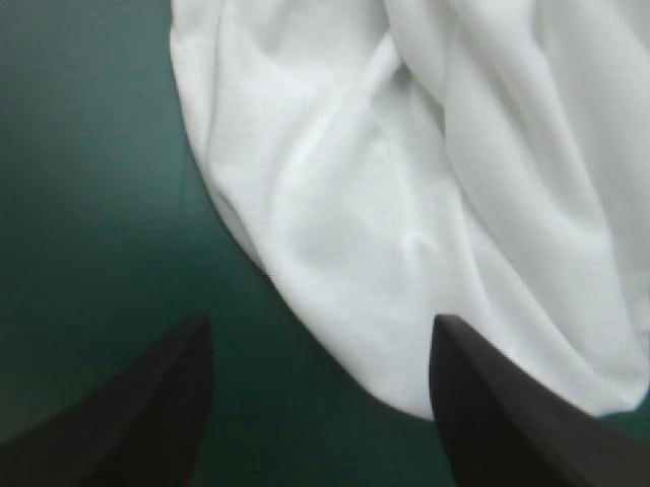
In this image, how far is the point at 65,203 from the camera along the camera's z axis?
15.1 cm

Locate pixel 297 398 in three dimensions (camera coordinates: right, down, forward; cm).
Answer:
(-0.8, 5.8, 16.2)

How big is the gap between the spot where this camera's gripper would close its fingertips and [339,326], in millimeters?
37

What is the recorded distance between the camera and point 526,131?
14.6cm

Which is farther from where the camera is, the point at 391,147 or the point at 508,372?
the point at 391,147

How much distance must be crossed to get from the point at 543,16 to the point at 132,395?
136 mm

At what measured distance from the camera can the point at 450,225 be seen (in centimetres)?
16.2

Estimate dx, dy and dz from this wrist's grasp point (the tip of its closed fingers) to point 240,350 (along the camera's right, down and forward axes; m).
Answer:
(-0.027, 0.010, 0.039)

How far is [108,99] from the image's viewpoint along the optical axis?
0.155 meters

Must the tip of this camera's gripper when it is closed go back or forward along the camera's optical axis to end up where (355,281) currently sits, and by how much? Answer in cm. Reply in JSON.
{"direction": "forward", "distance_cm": 4.1}

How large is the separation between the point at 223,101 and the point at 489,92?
0.079 metres

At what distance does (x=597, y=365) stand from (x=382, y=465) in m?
0.074

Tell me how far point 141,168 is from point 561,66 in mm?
125

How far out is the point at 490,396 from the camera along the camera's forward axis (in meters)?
0.085

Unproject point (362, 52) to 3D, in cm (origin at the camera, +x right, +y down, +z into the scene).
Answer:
(1.4, -5.6, 16.9)

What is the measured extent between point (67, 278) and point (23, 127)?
1.83 inches

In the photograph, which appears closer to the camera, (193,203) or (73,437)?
(73,437)

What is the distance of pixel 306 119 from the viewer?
0.529ft

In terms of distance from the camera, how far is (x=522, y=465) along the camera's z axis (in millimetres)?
72

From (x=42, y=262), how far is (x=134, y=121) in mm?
50

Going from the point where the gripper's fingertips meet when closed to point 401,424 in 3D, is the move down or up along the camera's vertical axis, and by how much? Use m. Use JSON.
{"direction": "down", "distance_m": 0.037}

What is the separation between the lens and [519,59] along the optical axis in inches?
5.38

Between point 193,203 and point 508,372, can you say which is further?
point 193,203

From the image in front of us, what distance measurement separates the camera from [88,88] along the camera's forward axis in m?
0.154

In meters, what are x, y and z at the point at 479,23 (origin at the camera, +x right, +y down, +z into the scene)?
(0.043, -0.053, 0.138)
